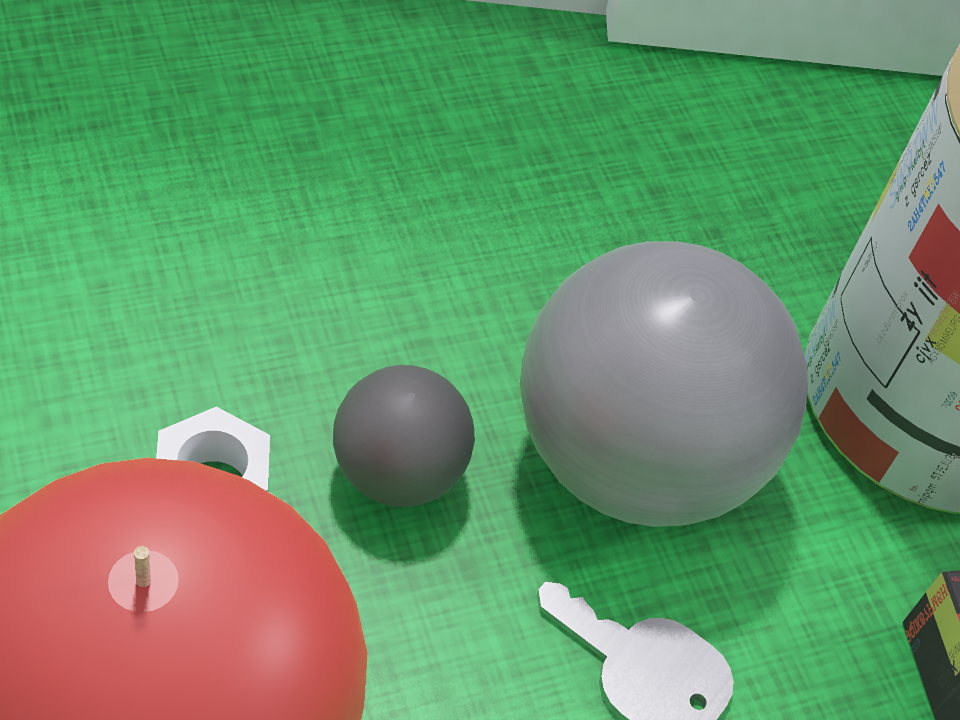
<question>i need the depth for the ball at x=403, y=435
Give it in cm.</question>
<answer>35.8</answer>
<question>i need the depth for the key at x=645, y=662
Give it in cm.</question>
<answer>36.4</answer>
<question>i need the depth for the surface at x=198, y=193
Give it in cm.</question>
<answer>43.1</answer>
<question>i need the depth for the surface at x=353, y=418
Give it in cm.</question>
<answer>36.3</answer>
<question>i need the depth for the surface at x=194, y=593
Give it in cm.</question>
<answer>27.8</answer>
<question>i need the depth for the surface at x=871, y=493
Give it in cm.</question>
<answer>40.4</answer>
